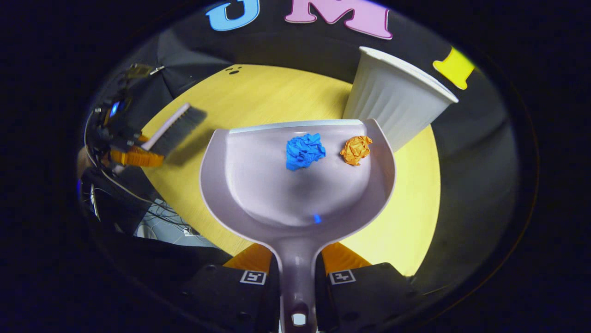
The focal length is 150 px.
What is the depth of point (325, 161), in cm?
16.8
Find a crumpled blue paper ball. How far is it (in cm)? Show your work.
Position in the image: (304, 151)
Opposite edges: (286, 156), (322, 146)
Apparent span = √((322 - 286)² + (156 - 146)²) = 37 px
Real span ≈ 4.4 cm
Depth = focal length · real span / apparent span = 150 · 4.4 / 37 = 17.8 cm
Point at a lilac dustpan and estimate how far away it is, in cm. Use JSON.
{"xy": [258, 185], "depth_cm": 16.4}
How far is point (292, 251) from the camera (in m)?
0.103
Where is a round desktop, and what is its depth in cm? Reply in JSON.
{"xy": [268, 97], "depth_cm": 32.6}
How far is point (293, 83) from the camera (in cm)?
36.2
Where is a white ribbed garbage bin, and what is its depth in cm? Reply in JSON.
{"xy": [397, 104], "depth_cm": 14.6}
